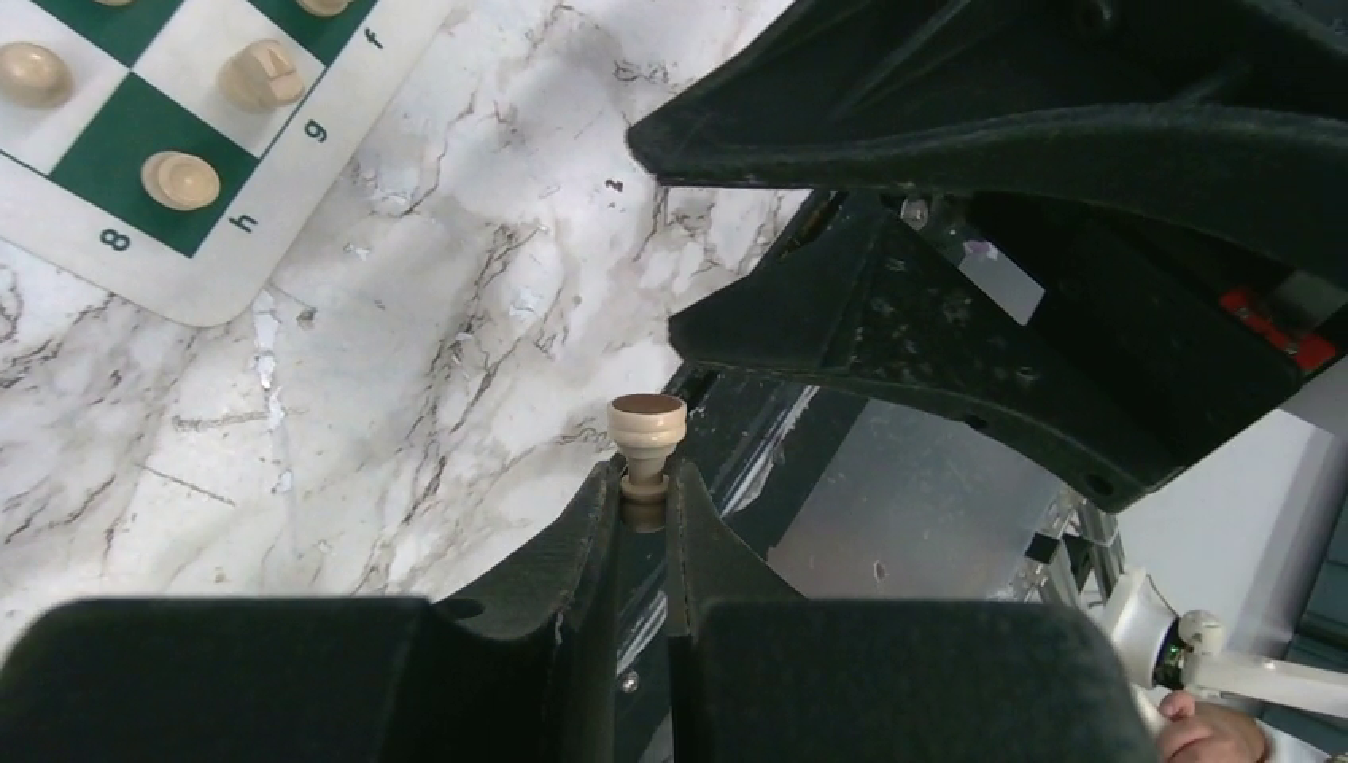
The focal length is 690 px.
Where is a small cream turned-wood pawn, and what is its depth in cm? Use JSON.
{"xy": [647, 417], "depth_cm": 13.6}
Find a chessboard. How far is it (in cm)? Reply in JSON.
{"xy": [194, 107], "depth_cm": 20.2}
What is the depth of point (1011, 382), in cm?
16.7
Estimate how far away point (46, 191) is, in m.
0.186
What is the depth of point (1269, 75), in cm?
9.6
